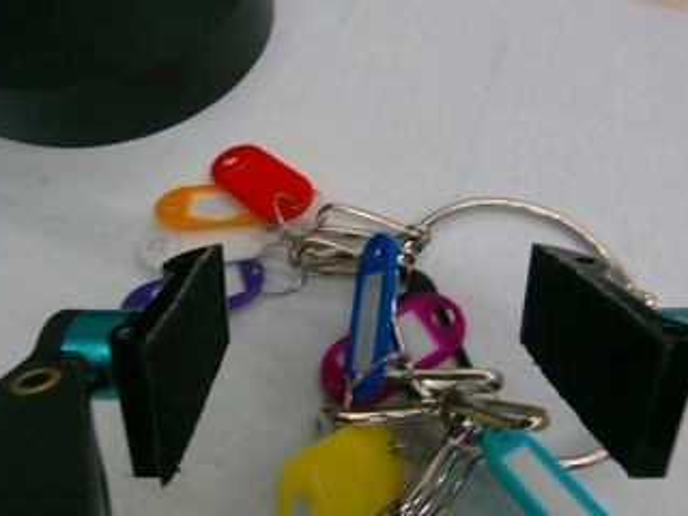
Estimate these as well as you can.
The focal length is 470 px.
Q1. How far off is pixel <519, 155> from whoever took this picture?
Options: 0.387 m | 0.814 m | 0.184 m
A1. 0.184 m

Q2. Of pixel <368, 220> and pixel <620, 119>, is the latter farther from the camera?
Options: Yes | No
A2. Yes

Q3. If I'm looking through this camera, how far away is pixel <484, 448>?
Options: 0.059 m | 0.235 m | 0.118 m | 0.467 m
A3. 0.118 m

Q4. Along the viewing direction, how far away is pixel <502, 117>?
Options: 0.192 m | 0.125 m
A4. 0.192 m

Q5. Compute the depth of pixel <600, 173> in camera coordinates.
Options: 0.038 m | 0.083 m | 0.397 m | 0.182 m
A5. 0.182 m

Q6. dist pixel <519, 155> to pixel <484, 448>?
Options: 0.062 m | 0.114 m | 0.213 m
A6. 0.114 m

